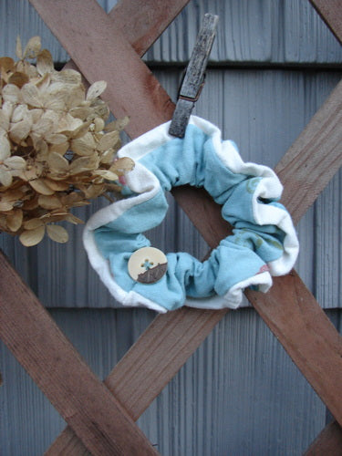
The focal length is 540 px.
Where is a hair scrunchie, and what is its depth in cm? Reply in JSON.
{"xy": [149, 209], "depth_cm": 32.7}
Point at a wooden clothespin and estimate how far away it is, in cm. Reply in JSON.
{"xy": [193, 76], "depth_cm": 32.2}
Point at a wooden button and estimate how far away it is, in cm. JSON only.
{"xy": [148, 265], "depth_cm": 32.3}
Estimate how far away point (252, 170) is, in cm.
32.9
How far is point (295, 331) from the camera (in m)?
0.36
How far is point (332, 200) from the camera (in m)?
0.43
